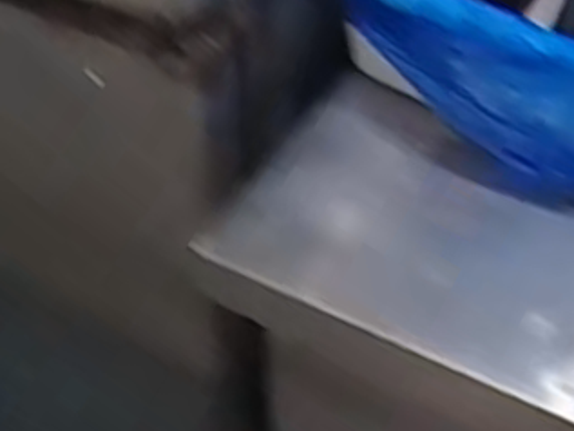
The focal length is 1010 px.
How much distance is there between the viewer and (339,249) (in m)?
0.604

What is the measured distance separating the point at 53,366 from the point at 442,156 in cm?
48.2

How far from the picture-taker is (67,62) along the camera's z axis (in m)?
0.662

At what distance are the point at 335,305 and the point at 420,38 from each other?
171 millimetres

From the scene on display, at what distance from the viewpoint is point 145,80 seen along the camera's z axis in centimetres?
63.7

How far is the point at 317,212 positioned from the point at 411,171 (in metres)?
0.072

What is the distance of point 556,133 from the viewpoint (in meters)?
0.596

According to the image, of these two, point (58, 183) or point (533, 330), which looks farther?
point (58, 183)

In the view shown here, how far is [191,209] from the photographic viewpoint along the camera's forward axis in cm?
67.2

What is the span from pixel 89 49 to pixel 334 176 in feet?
0.577

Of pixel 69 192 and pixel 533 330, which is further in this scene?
pixel 69 192

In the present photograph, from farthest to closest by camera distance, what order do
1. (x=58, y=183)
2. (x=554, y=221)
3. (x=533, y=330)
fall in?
(x=58, y=183) > (x=554, y=221) > (x=533, y=330)

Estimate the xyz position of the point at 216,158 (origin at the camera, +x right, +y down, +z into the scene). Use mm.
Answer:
(-45, -37, 649)

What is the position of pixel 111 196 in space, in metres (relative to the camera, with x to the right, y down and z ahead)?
(-0.119, -0.013, 0.690)

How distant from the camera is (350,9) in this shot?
637 mm

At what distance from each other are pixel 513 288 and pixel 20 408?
0.629 meters

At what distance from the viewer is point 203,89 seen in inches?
24.75

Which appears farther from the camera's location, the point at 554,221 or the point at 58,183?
the point at 58,183

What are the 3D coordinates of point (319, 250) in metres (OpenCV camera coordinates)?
(0.019, 0.021, 0.603)

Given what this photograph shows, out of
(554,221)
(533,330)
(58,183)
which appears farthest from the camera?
(58,183)

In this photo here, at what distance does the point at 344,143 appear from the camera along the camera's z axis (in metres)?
0.669

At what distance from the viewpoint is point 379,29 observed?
63.5 cm

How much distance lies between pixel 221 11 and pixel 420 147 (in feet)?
0.518
